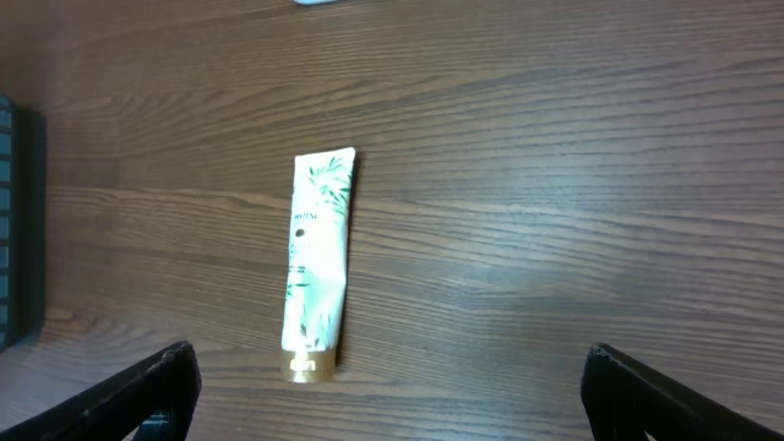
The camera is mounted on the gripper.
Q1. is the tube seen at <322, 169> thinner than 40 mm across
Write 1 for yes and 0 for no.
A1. 0

